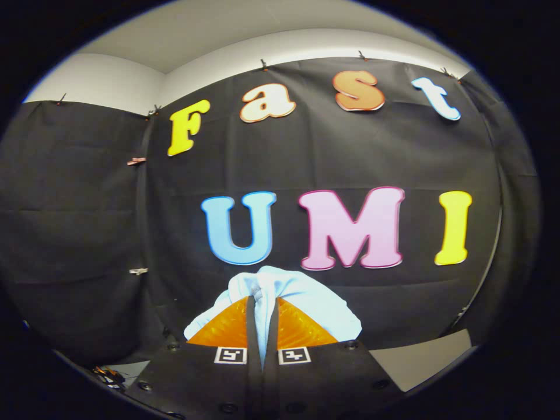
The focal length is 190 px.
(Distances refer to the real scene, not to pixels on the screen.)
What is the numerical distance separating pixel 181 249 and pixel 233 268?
0.298 meters

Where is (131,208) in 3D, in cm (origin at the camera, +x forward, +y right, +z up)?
(84.1, -83.0, 2.0)

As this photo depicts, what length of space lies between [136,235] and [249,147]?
0.819m

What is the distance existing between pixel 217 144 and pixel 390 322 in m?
1.112

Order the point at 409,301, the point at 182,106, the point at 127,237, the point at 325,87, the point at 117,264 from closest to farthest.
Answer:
the point at 409,301 < the point at 325,87 < the point at 117,264 < the point at 127,237 < the point at 182,106

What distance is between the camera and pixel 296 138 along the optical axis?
65.9cm

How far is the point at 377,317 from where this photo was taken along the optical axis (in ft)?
1.793

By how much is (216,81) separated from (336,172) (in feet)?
3.066

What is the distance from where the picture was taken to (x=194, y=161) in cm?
79.9

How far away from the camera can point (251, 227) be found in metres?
0.705

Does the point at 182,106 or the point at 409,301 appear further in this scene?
the point at 182,106

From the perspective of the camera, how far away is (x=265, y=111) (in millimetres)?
698

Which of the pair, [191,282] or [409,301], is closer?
[409,301]

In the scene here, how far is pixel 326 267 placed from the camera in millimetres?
620

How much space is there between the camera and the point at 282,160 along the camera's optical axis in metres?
0.674

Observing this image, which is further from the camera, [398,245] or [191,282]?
[191,282]

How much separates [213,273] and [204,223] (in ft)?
0.832

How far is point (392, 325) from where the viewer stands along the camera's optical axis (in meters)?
0.520

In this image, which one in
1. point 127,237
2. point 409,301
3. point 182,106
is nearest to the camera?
point 409,301

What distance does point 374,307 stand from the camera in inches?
21.85

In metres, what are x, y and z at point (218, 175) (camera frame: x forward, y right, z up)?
(0.755, -0.253, 0.168)

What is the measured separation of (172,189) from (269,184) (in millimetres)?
511

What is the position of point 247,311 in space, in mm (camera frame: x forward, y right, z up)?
(107, -20, -76)
